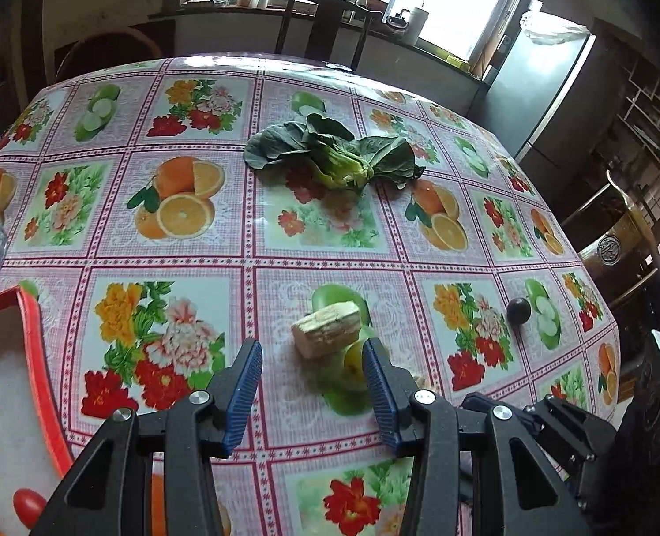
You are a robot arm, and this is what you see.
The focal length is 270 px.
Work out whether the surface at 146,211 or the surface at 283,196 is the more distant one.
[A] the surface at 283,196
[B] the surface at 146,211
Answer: A
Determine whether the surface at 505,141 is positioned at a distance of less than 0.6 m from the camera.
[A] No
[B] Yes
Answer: A
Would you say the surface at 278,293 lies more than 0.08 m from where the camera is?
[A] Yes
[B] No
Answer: A
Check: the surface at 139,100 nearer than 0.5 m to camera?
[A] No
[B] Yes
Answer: B
